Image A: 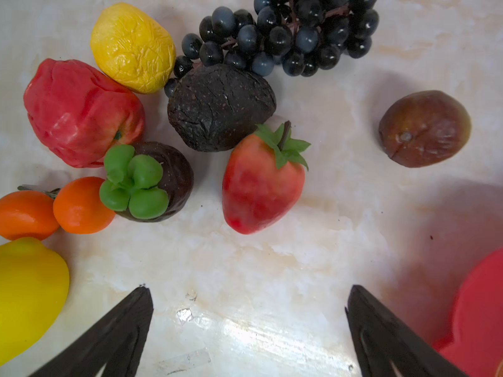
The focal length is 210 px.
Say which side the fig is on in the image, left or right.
Right.
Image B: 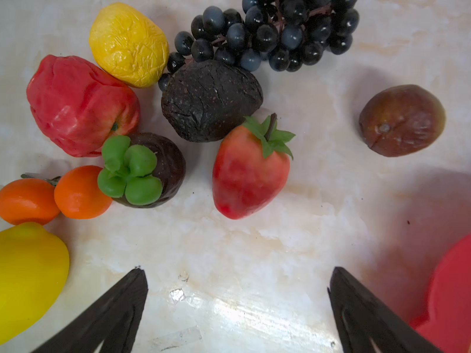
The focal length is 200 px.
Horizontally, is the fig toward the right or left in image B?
Right.
